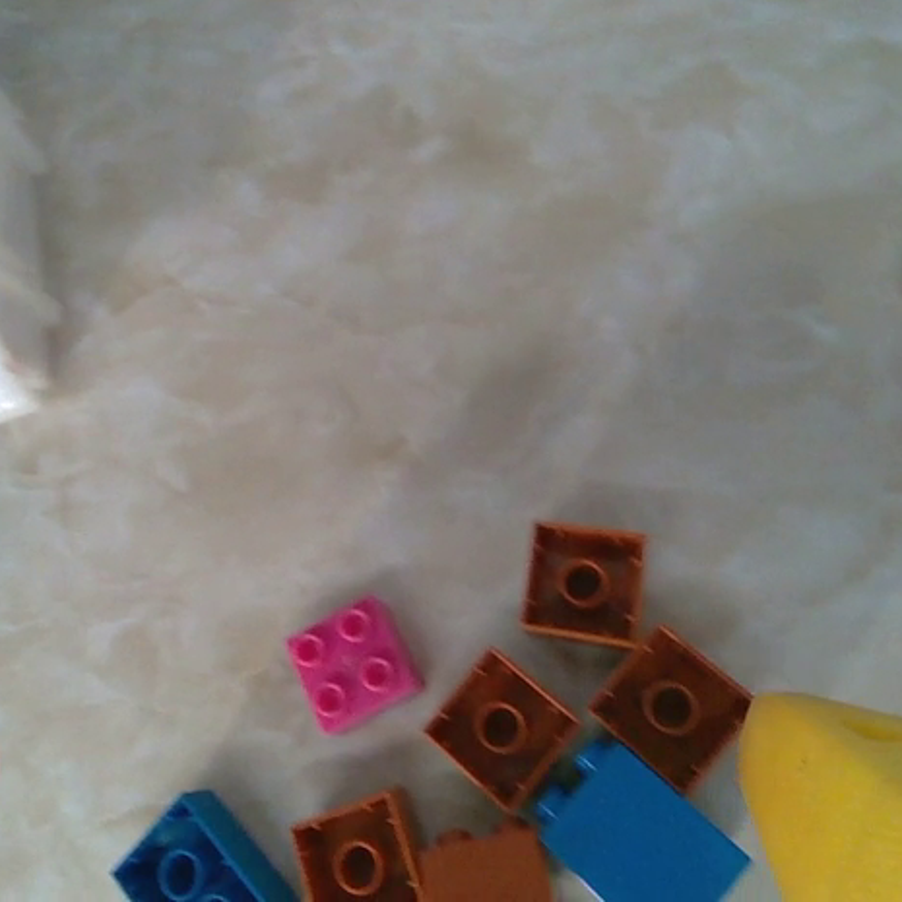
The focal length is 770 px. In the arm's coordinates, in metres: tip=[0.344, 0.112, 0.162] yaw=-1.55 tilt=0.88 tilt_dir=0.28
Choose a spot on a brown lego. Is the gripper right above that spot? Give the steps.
Brown lego: pixel (670, 707)
Going straight down, the gripper lands at: (507, 746)
Offset right in the image ≈ 0.044 m
Offset up in the image ≈ 0.009 m
Image right, in the arm's axes = (cos(yaw), sin(yaw)) = (cos(-1.55), sin(-1.55)) = (0.021, -1.000)
Image up, in the arm's axes = (-sin(yaw), cos(yaw)) = (1.000, 0.021)
Move = offset right · image right + offset up · image up = 0.044 · (0.021, -1.000) + 0.009 · (1.000, 0.021) = (0.010, -0.044) m
Goal = tip + move = (0.344, 0.112) + (0.010, -0.044) = (0.354, 0.068) m
Length of the move = √(0.010² + (-0.044)²) = 0.045 m
Lined up (within 0.02 m)? 0.045 ≥ 0.02, so no
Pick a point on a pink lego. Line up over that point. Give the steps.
Pink lego: pixel (355, 670)
Going straight down, the gripper lands at: (507, 746)
Offset right in the image ≈ -0.044 m
Offset up in the image ≈ 0.022 m
Image right, in the arm's axes = (cos(yaw), sin(yaw)) = (cos(-1.55), sin(-1.55)) = (0.021, -1.000)
Image up, in the arm's axes = (-sin(yaw), cos(yaw)) = (1.000, 0.021)
Move = offset right · image right + offset up · image up = -0.044 · (0.021, -1.000) + 0.022 · (1.000, 0.021) = (0.021, 0.044) m
Goal = tip + move = (0.344, 0.112) + (0.021, 0.044) = (0.365, 0.156) m
Length of the move = √(0.021² + 0.044²) = 0.049 m
Lined up before the move (within 0.02 m)? 0.049 ≥ 0.02, so no
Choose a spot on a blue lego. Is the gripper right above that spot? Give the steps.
Blue lego: pixel (196, 854)
Going straight down, the gripper lands at: (507, 746)
Offset right in the image ≈ -0.092 m
Offset up in the image ≈ -0.029 m
Image right, in the arm's axes = (cos(yaw), sin(yaw)) = (cos(-1.55), sin(-1.55)) = (0.021, -1.000)
Image up, in the arm's axes = (-sin(yaw), cos(yaw)) = (1.000, 0.021)
Move = offset right · image right + offset up · image up = -0.092 · (0.021, -1.000) + (-0.029) · (1.000, 0.021) = (-0.031, 0.091) m
Goal = tip + move = (0.344, 0.112) + (-0.031, 0.091) = (0.313, 0.203) m
Length of the move = √((-0.031)² + 0.091²) = 0.096 m
Lined up (within 0.02 m)? 0.096 ≥ 0.02, so no
